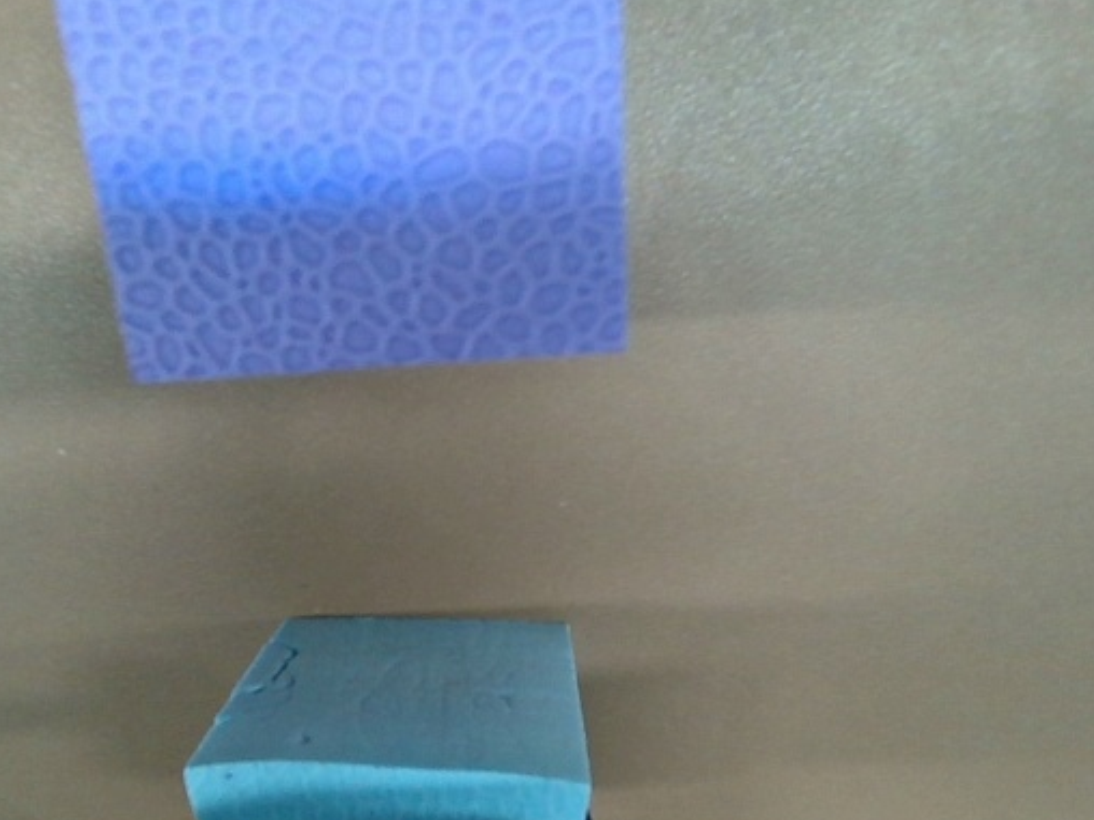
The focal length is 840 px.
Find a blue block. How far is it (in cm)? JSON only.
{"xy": [386, 778], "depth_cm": 11.8}
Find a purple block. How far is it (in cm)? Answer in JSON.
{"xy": [349, 179], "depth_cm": 8.9}
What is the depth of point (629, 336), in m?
0.150
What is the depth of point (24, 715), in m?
0.185
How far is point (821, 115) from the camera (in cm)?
13.6
